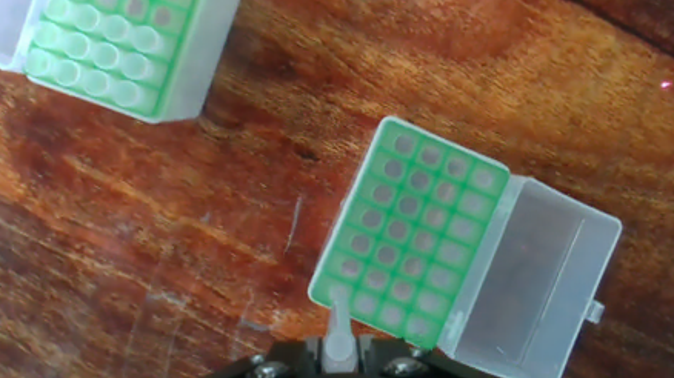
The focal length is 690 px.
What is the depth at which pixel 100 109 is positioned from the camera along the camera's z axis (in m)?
0.553

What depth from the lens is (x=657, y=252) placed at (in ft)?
1.843

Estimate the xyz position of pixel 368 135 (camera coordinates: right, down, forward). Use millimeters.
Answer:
(25, -43, 554)

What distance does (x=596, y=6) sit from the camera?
0.547 m

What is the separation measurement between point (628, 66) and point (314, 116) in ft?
0.835

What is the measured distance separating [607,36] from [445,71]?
0.132 metres

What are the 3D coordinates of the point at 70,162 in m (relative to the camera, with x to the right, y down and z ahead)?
(-0.212, -0.022, 0.557)

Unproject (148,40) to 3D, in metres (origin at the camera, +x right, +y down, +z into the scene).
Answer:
(-0.113, -0.089, 0.416)

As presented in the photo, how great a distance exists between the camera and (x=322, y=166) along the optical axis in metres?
0.557

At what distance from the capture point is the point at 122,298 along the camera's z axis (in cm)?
56.5

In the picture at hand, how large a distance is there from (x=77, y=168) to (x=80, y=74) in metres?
0.160

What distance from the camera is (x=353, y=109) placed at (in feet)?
1.815

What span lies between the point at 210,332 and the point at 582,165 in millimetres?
328

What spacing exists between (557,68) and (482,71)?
0.060 meters

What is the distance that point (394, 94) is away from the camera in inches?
21.75

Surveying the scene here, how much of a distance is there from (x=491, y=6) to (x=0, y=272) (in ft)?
1.457

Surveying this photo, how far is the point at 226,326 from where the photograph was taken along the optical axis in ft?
1.858

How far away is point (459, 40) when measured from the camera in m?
0.549
